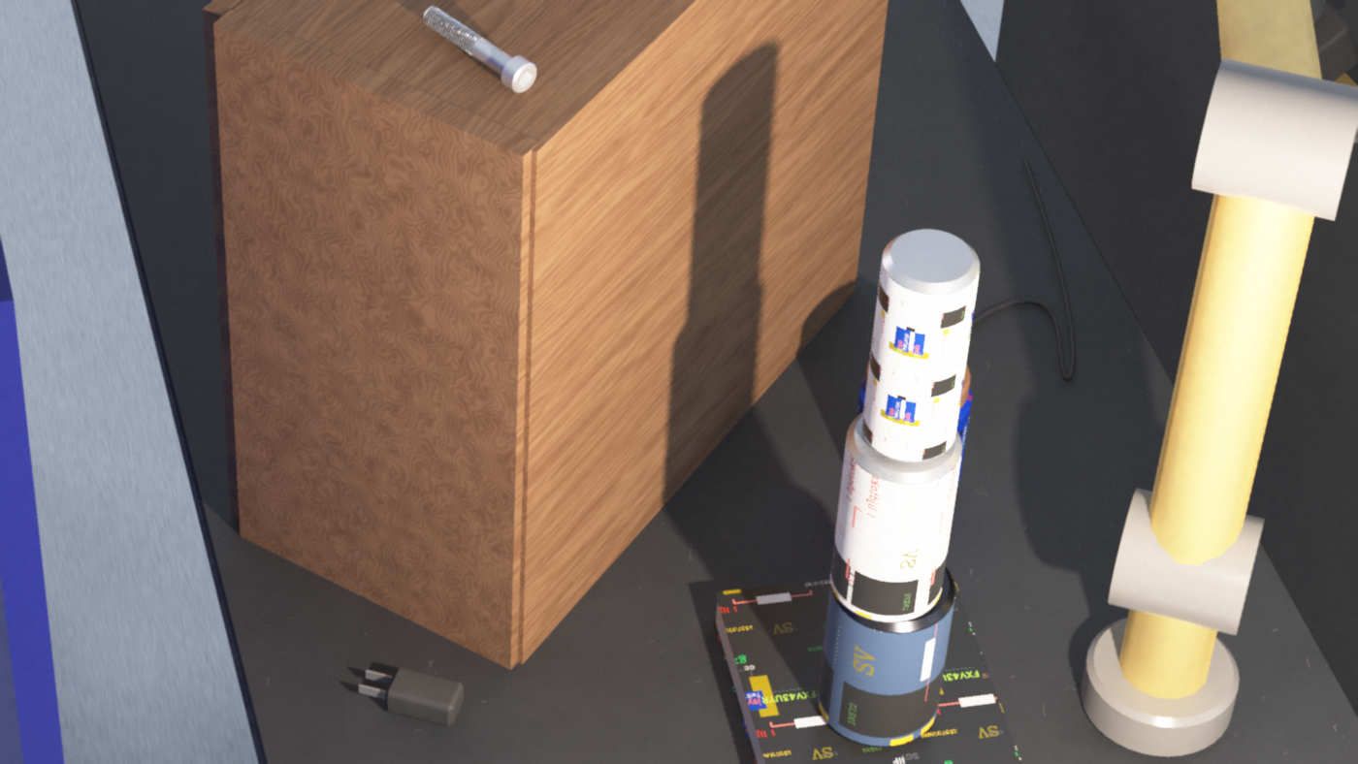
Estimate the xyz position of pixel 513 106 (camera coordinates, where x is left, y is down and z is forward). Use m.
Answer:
(0.092, -0.153, 1.899)

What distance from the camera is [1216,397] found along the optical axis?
194.8 cm

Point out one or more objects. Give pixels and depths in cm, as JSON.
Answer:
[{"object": "charger", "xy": [418, 695], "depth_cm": 210.2}]

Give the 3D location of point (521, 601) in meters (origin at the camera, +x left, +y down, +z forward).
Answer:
(0.097, 0.136, 2.114)

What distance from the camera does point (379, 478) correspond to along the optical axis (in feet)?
6.90

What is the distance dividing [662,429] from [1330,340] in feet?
2.19

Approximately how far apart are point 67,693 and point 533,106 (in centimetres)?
123.9

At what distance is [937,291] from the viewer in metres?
1.84

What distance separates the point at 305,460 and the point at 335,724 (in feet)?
0.55

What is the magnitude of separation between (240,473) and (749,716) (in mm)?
362

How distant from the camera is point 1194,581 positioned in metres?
2.03

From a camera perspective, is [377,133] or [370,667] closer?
[377,133]

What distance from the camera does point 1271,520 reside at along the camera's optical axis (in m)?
2.79

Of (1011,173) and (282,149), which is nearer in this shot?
(282,149)

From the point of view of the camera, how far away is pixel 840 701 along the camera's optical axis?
206.3 centimetres

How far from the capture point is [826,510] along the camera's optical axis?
2.27 metres

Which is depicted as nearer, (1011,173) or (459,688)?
(459,688)

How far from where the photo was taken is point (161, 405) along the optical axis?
10.642 ft
